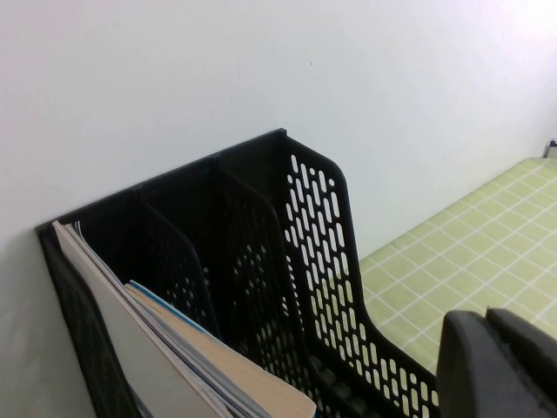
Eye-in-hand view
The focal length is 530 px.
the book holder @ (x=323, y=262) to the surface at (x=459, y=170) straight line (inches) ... 16.0
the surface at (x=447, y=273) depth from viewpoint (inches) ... 30.3
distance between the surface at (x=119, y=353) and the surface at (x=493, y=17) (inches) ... 23.7
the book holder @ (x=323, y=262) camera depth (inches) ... 21.2
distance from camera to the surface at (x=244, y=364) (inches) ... 13.1
